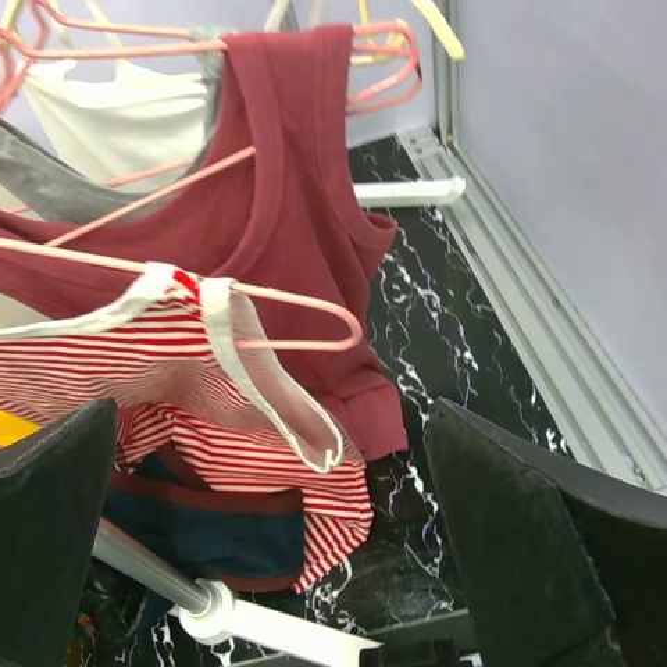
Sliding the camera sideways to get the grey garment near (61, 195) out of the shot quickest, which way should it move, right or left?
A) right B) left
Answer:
A)
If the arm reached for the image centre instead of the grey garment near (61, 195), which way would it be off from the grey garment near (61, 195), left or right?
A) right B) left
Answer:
A)
